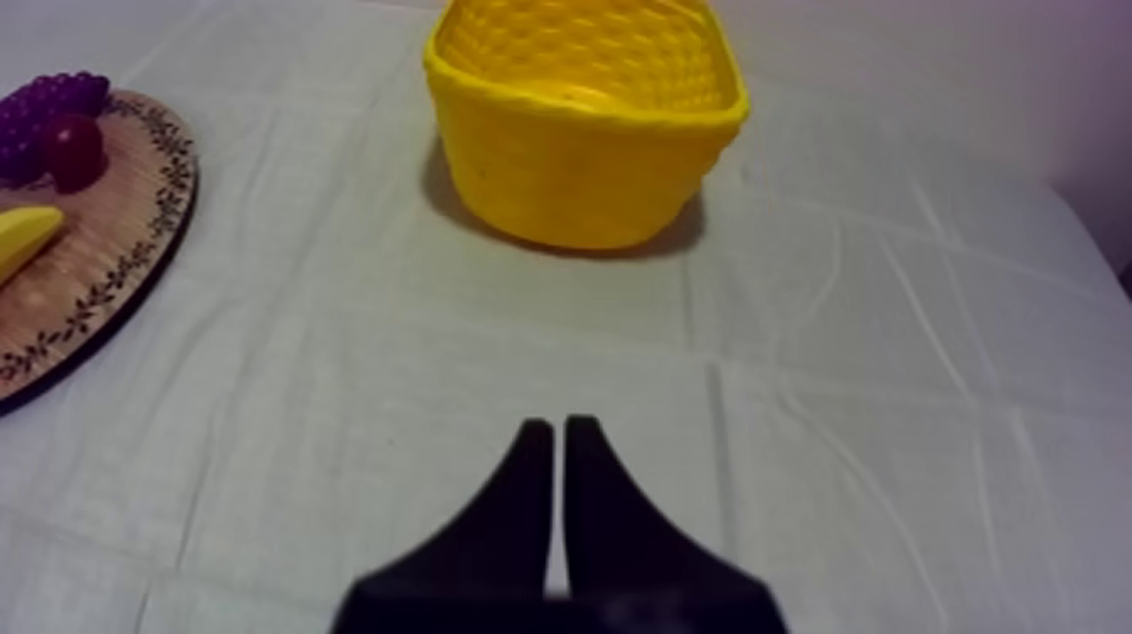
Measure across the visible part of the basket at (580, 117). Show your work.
Physical size ≈ 16.0 cm
Opposite edges: (438, 125), (742, 125)
Size in pixels = 742 − 438 = 304 px
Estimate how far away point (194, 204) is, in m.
0.348
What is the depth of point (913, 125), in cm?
63.8
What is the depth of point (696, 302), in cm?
38.3
